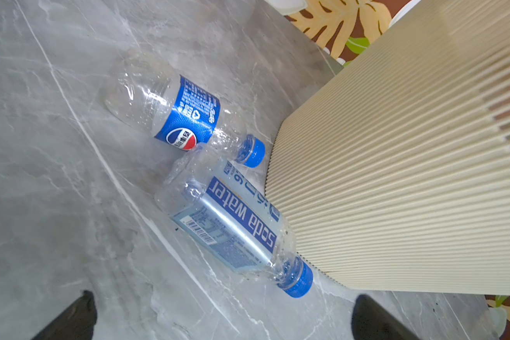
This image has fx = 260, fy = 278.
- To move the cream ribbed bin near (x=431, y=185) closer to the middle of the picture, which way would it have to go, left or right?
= left
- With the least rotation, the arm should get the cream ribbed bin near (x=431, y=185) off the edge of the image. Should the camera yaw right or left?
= left
